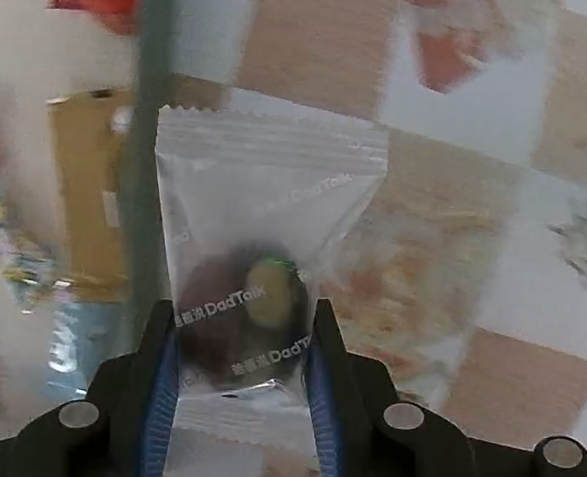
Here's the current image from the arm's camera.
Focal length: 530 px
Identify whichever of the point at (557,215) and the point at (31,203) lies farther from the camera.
The point at (31,203), by depth.
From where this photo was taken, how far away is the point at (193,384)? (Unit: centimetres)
Close to 11.9 centimetres.
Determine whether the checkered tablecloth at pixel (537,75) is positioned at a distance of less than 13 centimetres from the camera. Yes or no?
No.
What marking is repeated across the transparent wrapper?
White "DadTalk" lettering with Chinese characters
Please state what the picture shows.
The picture shows a gripper holding a small transparent packet with dark contents above a blurred checkered surface.
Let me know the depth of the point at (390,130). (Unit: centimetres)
Roughly 20.3 centimetres from the viewpoint.
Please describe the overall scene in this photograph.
A gripper with dark fingers holds a clear plastic packet with dark contents and a lighter patch visible inside. Beneath it is a blurred surface with a checkered pattern in pale and tan tones. On the left, beyond a grey-green strip, lie several out-of-focus items, including a brown one and a red one.
